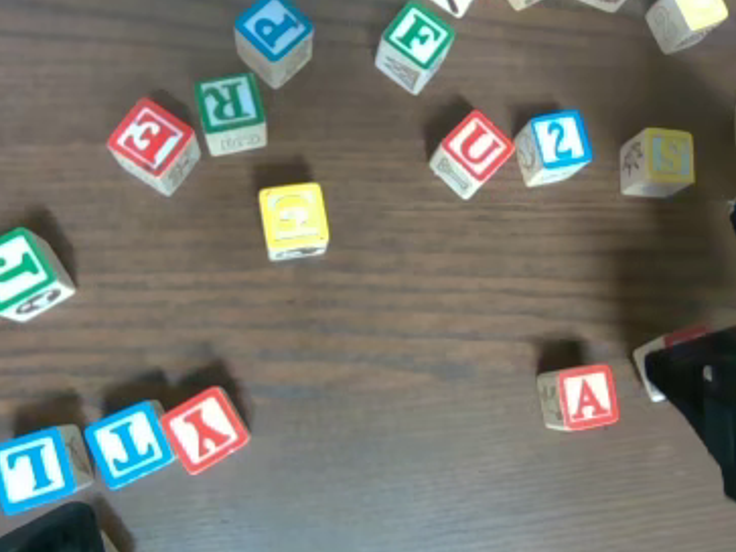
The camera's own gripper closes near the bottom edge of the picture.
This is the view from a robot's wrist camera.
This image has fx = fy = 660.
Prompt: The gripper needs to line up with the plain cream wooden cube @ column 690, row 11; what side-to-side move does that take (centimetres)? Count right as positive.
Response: 15.9

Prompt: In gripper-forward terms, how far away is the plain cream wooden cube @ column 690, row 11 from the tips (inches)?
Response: 13.8

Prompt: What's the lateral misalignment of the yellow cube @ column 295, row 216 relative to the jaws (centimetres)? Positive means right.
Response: -6.0

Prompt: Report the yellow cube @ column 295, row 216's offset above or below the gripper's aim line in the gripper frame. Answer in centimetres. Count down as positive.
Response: 2.9

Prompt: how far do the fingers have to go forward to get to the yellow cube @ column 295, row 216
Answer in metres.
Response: 0.237

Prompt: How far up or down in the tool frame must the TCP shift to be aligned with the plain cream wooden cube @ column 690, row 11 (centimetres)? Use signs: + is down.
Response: -6.0

